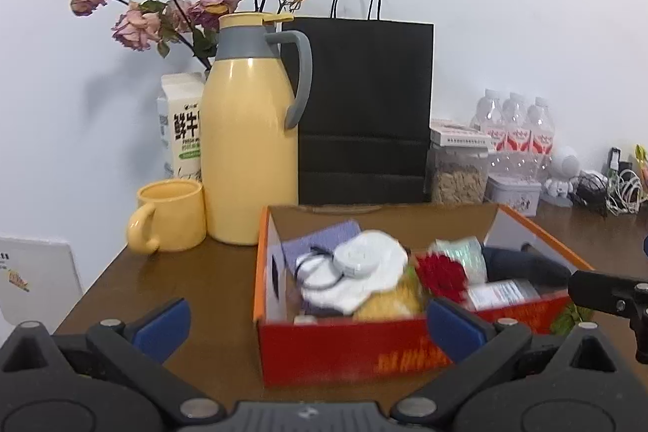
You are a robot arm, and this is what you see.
### When the yellow mug at pixel column 169, row 220 is dragged toward the photo's centre, which side of it leads, right or left?
right

### Pulling the yellow mug at pixel column 169, row 220 to centre it in the picture: is the leading edge its right or left side?
right

